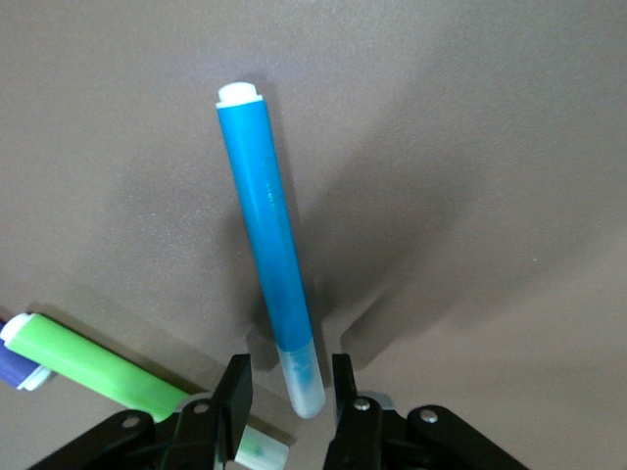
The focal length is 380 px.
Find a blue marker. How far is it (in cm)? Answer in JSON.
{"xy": [242, 112], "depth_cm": 11.5}
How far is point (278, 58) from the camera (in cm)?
12.4
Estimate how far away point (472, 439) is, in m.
0.10
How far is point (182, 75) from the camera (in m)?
0.13
